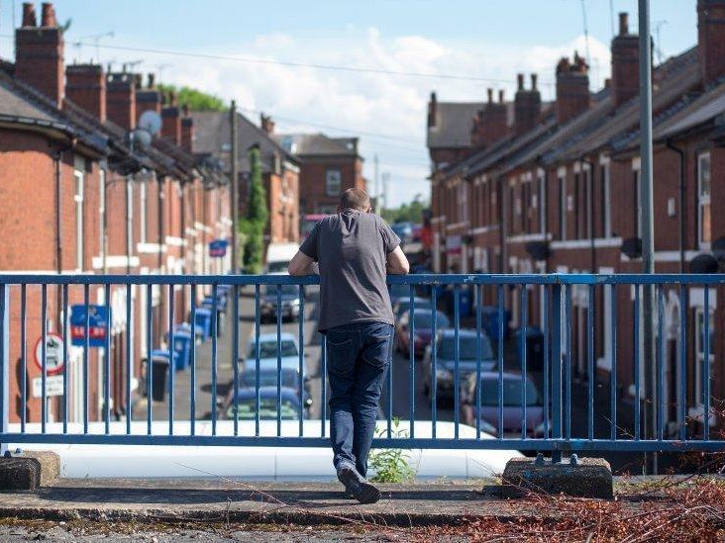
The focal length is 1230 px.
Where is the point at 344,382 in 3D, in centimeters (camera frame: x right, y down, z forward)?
(-10, 62, 690)

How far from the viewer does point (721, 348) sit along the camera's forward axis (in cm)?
2297

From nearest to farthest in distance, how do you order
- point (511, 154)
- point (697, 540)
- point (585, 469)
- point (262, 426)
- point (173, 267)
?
point (697, 540) → point (585, 469) → point (262, 426) → point (173, 267) → point (511, 154)

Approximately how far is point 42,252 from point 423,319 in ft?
73.3

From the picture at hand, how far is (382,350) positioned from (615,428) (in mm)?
1401

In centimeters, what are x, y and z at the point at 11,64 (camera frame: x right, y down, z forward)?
(-900, -531, 3128)

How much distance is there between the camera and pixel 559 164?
3872 cm

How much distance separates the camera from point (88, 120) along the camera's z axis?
33.4 metres

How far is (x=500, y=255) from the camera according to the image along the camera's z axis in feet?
171

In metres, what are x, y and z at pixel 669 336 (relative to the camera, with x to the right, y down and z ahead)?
(6.59, 1.41, 26.69)

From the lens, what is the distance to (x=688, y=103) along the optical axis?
2998 cm

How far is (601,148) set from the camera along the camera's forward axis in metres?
32.0

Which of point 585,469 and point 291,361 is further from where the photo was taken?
point 291,361

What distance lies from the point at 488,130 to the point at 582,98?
965 inches

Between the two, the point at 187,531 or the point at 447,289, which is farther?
the point at 447,289

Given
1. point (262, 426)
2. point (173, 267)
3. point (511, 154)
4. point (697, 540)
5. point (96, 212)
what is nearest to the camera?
point (697, 540)

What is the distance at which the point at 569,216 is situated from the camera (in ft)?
126

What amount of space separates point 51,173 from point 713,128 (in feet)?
40.5

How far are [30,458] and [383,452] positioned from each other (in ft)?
8.47

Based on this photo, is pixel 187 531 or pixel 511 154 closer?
pixel 187 531

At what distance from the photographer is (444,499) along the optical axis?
6.81 m

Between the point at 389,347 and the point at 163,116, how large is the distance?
46.2 m

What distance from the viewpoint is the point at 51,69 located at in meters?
29.6
